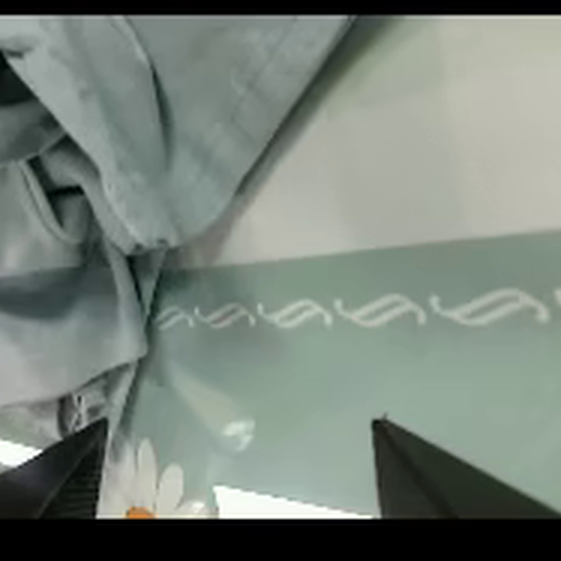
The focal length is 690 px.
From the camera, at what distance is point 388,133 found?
20.7 centimetres

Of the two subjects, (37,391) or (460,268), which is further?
(37,391)

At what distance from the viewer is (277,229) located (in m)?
0.246

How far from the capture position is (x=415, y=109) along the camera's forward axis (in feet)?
0.654

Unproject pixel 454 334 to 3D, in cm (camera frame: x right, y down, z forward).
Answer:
(5.2, 1.6, 21.0)

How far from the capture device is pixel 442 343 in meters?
0.214

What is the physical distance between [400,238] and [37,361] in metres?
0.183

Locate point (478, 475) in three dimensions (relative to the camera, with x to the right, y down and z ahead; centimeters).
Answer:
(4.4, 4.3, 15.5)

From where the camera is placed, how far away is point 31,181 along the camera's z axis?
26.9cm

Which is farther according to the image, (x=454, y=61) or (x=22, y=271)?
(x=22, y=271)

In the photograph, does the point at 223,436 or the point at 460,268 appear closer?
the point at 460,268

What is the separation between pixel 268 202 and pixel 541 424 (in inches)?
4.47

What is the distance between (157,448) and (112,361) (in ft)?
0.179

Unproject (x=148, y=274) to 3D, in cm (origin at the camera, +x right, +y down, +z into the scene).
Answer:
(-5.7, -0.3, 29.5)

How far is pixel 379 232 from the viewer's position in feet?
0.716

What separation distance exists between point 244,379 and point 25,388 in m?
0.114

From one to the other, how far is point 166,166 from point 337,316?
0.282ft

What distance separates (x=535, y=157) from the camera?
0.594 feet

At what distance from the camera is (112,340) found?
306mm

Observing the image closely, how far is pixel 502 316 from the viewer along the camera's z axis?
0.199 m

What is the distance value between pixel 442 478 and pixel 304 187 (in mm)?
113
